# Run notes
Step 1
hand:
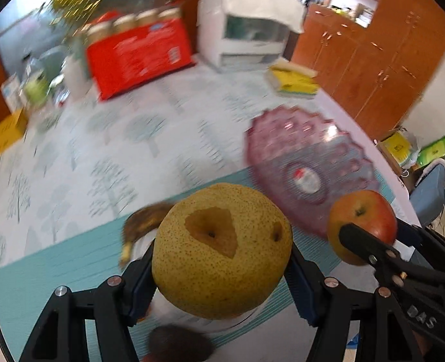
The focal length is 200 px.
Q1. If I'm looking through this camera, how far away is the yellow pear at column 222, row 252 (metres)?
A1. about 0.074 m

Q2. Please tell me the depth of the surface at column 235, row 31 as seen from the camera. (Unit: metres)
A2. about 0.428 m

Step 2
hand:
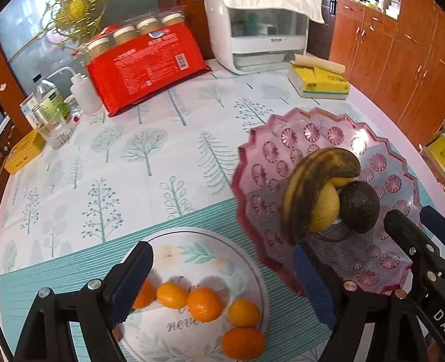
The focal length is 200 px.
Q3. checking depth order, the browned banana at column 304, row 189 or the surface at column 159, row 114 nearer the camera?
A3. the browned banana at column 304, row 189

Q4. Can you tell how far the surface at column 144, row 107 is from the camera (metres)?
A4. about 0.430 m

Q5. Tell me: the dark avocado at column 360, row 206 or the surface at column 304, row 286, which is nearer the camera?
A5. the surface at column 304, row 286

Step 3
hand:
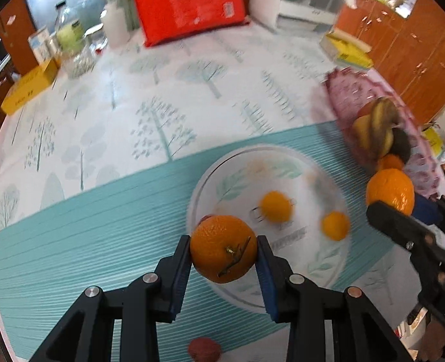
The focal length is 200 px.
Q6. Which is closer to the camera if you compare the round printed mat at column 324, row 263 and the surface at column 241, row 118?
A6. the round printed mat at column 324, row 263

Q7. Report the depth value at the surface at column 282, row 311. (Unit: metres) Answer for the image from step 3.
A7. about 0.061 m

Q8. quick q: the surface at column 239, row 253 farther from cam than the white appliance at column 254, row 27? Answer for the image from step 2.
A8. no

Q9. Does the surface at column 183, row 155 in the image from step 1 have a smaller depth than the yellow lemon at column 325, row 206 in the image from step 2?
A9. no

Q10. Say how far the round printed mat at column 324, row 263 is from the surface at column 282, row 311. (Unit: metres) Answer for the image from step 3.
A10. about 0.173 m

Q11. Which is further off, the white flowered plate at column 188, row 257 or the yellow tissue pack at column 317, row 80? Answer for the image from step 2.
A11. the yellow tissue pack

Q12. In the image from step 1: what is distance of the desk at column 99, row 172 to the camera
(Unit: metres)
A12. about 0.305 m

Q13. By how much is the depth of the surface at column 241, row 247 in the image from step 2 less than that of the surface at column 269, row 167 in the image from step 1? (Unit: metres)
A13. 0.097 m

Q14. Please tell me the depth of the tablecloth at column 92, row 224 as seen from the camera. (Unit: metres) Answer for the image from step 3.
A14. about 0.196 m

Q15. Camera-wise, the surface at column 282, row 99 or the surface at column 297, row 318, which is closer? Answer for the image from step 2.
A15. the surface at column 297, row 318

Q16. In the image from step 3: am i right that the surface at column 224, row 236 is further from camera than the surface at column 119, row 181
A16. no

